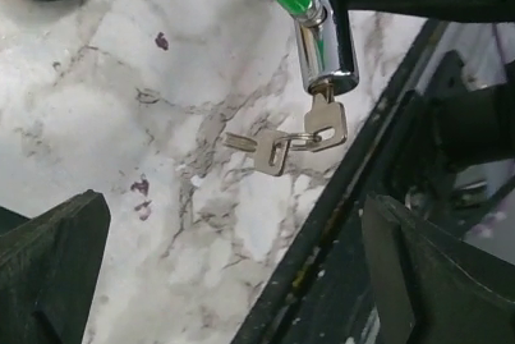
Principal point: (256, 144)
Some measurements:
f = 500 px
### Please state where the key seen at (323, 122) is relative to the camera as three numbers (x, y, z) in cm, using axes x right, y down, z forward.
(2.5, -0.8, 18.5)

